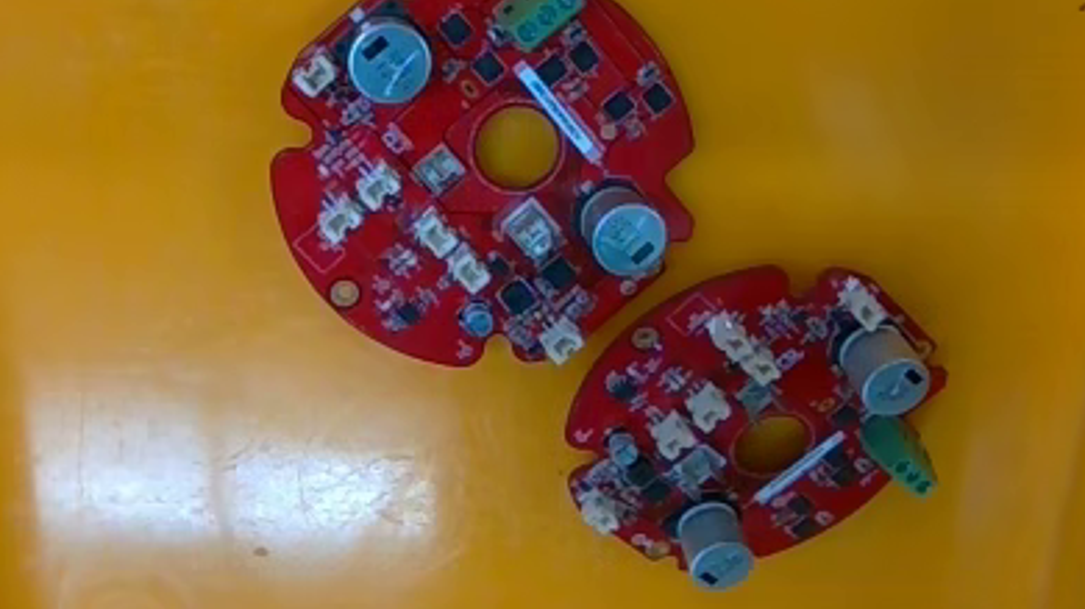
Would you mind estimating how wide the circuit board at pixel 393,204 is?
0.091 m, roughly.
In this picture, how far from the camera is the circuit board at pixel 393,204?
I'd say 0.237 m.
